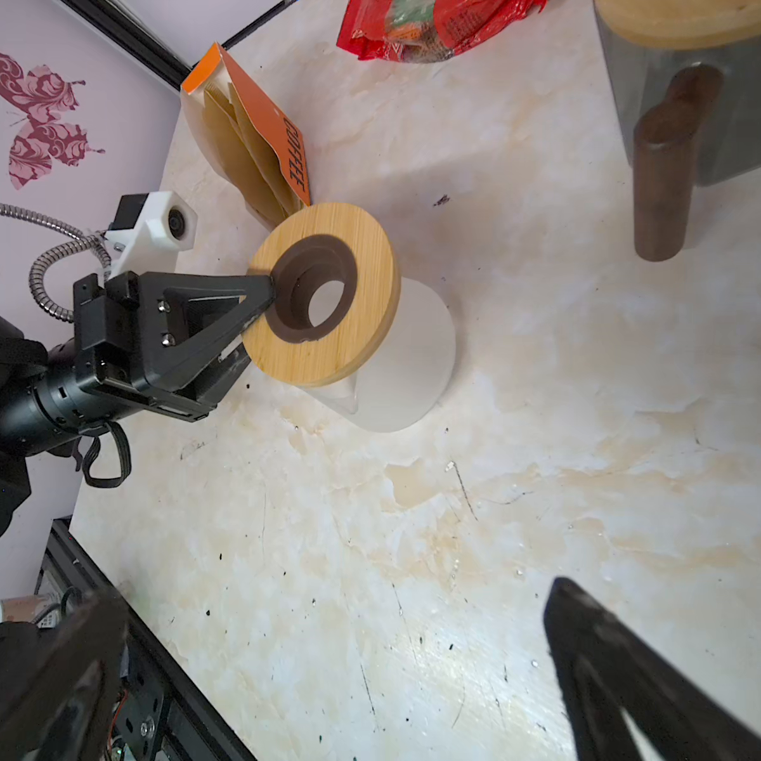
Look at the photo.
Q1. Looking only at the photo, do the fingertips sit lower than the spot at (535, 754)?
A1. no

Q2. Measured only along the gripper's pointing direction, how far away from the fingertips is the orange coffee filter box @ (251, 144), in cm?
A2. around 36.5 cm

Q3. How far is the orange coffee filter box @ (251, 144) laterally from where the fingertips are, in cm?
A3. left: 6.8 cm

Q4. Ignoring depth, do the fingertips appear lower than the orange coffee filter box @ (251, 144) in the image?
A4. yes

